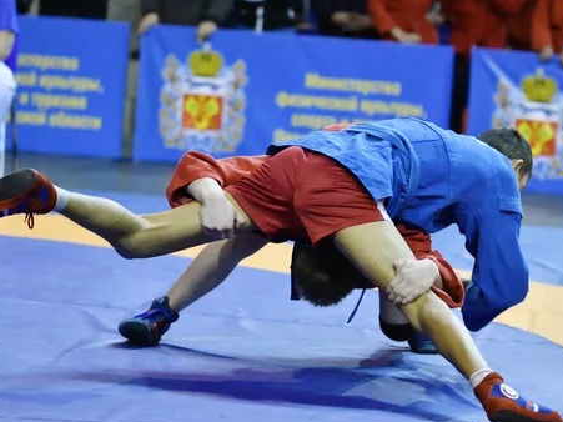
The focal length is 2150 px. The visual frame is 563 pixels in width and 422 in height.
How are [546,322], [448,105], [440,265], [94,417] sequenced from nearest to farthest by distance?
[94,417], [440,265], [546,322], [448,105]

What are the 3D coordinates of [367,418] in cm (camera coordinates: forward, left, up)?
(640, -26, -62)

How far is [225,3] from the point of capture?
17.2 metres

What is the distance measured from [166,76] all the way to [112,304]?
8463 mm

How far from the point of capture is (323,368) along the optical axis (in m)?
7.40

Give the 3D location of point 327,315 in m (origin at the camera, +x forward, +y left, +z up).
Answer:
(8.93, -0.19, -0.43)

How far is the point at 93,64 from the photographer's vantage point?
17096mm

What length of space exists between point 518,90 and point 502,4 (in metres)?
0.94

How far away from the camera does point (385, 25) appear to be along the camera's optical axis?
671 inches

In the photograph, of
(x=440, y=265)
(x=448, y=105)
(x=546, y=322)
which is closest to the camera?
(x=440, y=265)

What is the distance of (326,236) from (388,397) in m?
0.56

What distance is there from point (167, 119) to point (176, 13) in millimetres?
1049

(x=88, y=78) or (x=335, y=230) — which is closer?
(x=335, y=230)

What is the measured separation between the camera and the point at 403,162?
7.03 meters

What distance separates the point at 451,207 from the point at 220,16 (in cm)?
1011

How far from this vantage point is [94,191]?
13.9 metres

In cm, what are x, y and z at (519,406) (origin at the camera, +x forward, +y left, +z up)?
(630, -70, -57)

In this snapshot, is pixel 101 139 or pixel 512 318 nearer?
pixel 512 318

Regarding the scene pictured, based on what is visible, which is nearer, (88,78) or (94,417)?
(94,417)

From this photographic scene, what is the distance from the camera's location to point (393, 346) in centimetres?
816

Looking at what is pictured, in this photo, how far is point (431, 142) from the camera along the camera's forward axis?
7127 millimetres

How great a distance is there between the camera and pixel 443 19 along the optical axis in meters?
17.8

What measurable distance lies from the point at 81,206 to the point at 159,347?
2.81 feet
